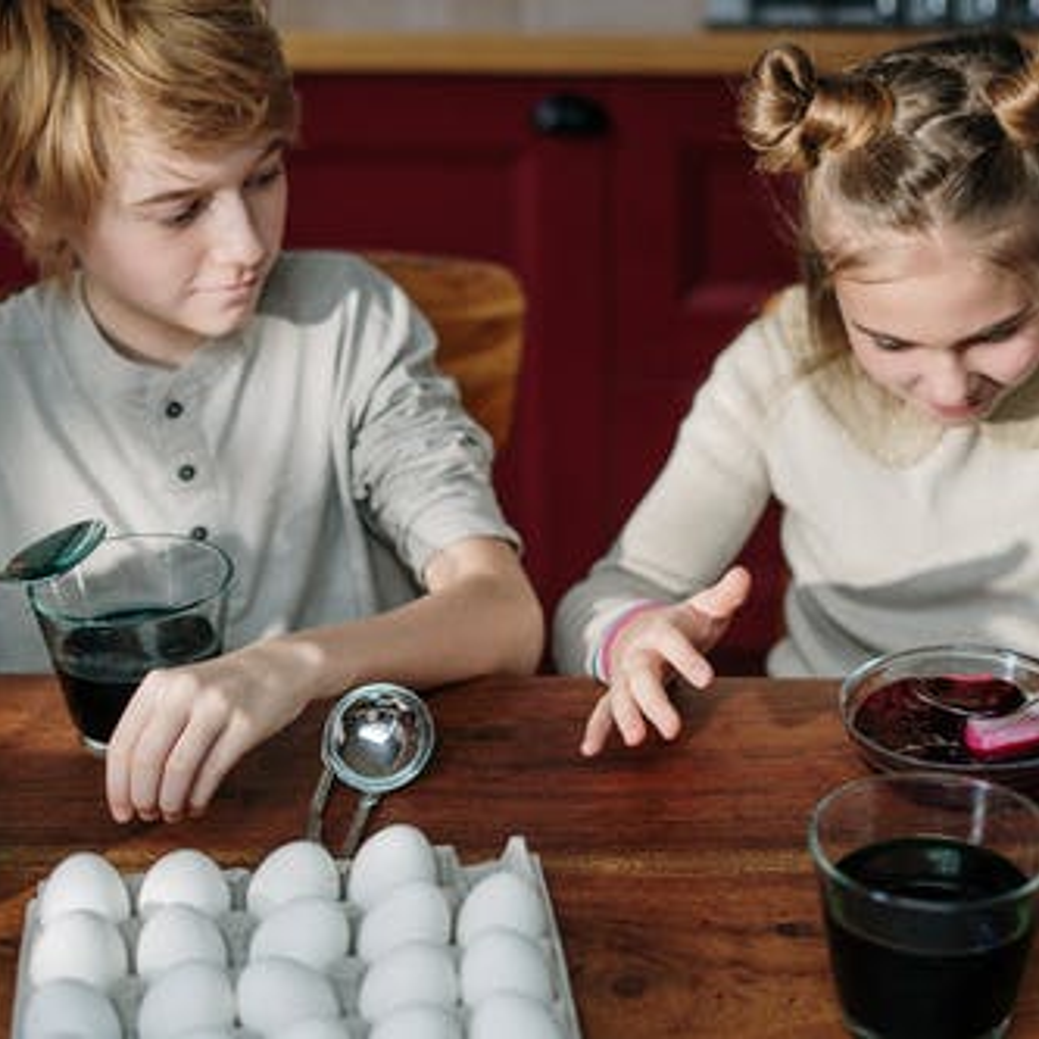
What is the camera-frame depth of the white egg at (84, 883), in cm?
105.0
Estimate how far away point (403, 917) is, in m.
1.02
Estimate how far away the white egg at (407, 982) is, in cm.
97.4
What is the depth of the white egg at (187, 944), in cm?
100.9
